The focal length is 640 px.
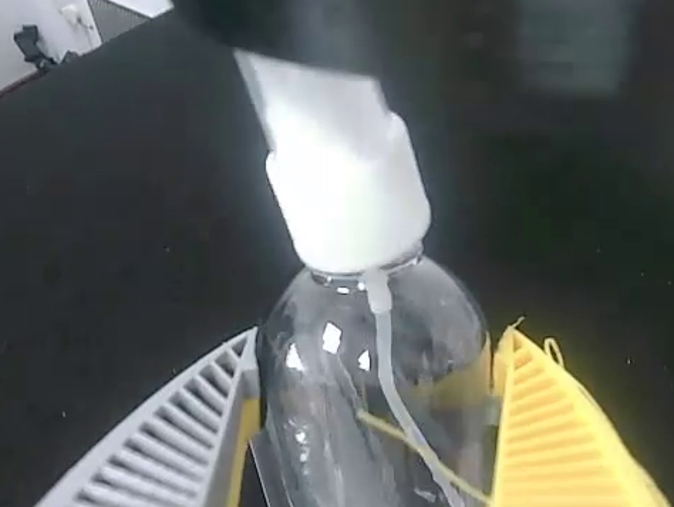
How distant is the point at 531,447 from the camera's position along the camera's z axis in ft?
0.310

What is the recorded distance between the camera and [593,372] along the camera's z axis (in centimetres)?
32.0

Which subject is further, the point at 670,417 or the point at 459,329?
the point at 670,417

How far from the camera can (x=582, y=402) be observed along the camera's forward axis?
0.333 ft

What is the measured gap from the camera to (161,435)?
0.314ft

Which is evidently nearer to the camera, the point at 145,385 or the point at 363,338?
the point at 363,338

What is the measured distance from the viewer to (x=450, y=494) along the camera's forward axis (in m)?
0.117

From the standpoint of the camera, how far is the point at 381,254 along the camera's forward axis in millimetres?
109

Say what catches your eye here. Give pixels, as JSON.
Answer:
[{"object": "clear bottle", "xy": [354, 420]}]

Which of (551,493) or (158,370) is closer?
(551,493)

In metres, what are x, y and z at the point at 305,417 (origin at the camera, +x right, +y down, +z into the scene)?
(-0.006, 0.029, 0.115)

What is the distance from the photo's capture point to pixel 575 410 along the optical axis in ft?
0.327

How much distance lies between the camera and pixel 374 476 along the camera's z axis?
0.115 metres

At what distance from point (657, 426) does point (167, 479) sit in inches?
10.50

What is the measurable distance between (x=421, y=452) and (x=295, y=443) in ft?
0.077

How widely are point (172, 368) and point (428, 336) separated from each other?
0.310 meters

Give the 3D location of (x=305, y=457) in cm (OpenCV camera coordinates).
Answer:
(-0.6, 3.8, 11.9)

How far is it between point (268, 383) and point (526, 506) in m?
0.053
